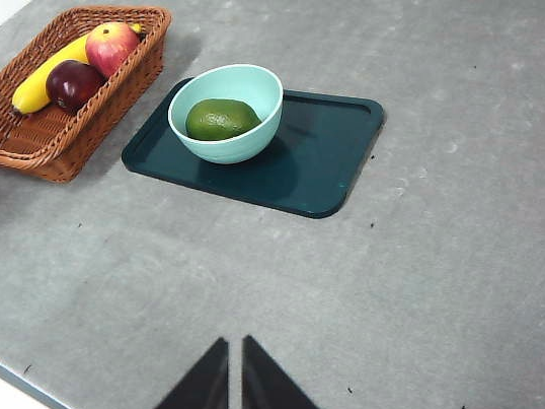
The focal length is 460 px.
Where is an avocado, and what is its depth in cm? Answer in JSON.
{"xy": [221, 118], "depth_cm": 46.2}
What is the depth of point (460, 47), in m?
0.522
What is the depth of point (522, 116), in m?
0.444
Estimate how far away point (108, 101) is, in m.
0.544
